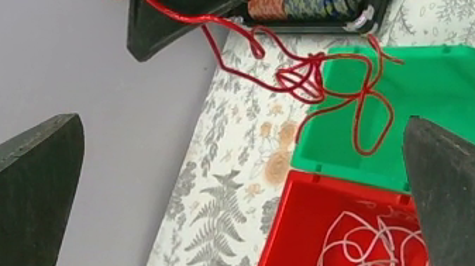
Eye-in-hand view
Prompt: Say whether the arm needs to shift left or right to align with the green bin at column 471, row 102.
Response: right

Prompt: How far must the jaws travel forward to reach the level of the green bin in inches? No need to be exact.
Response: 8

